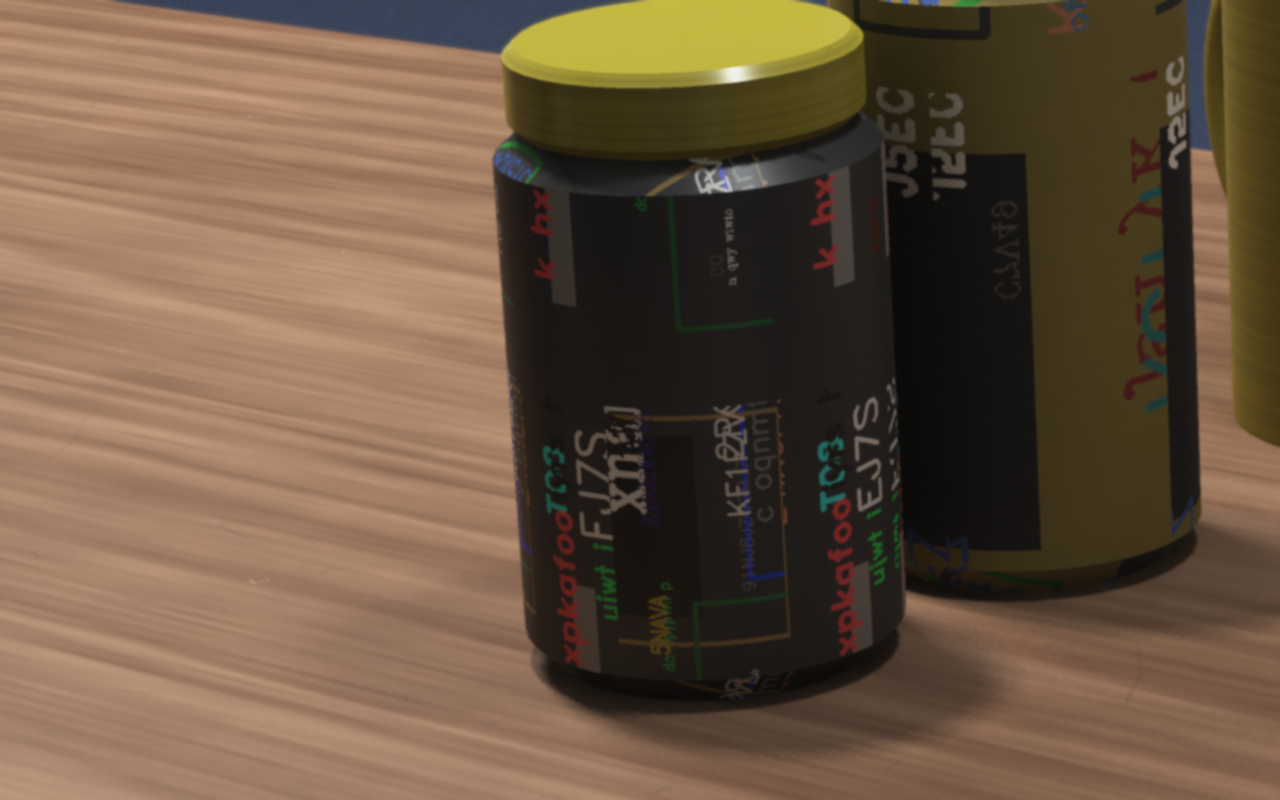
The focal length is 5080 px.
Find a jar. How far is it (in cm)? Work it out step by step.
Position in the image: (699, 347)
Endpoints: (506, 358), (893, 340)
Apparent size = √((893 - 506)² + (358 - 340)²) = 387 px
Physical size ≈ 6.7 cm
Distance from the camera = focal length · physical size / apparent size = 5080 · 6.7 / 387 = 87.9 cm
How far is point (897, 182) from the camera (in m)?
0.910
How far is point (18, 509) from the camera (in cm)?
101.4
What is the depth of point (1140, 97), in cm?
90.5
